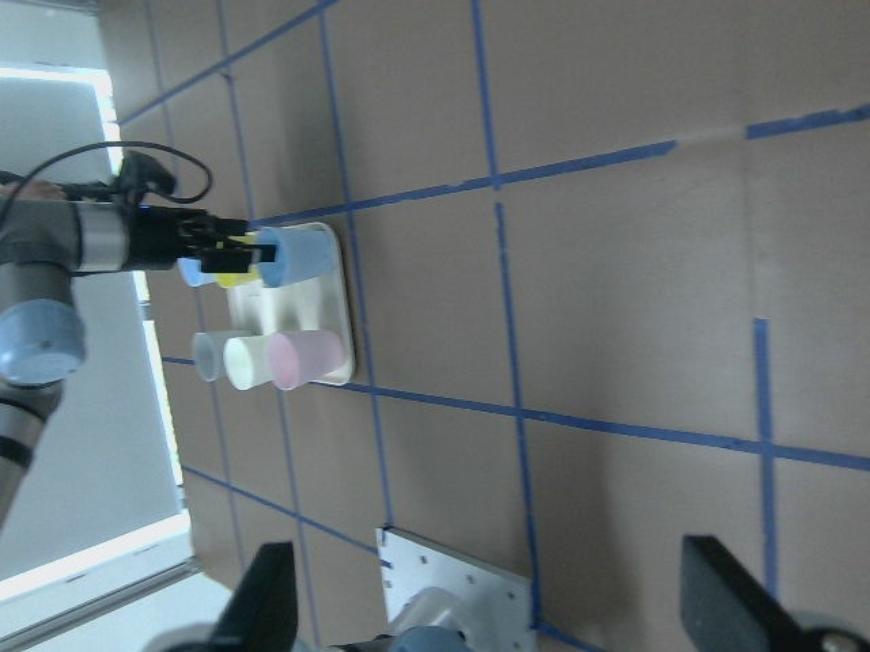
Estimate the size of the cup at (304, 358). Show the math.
Real size ≈ 10.2 cm
Edge pixels: (268, 362), (345, 355)
Size in pixels = sqrt((345 - 268)^2 + (362 - 355)^2) = 77 px
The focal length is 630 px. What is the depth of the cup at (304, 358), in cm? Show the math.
Distance = focal length * real size / size in pixels = 630 * 10.2 / 77 = 83.5 cm
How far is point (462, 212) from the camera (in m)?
0.666
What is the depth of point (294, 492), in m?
1.036
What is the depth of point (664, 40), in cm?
48.7
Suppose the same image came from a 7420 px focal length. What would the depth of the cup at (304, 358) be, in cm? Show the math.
Distance = focal length * real size / size in pixels = 7420 * 10.2 / 77 = 982.9 cm
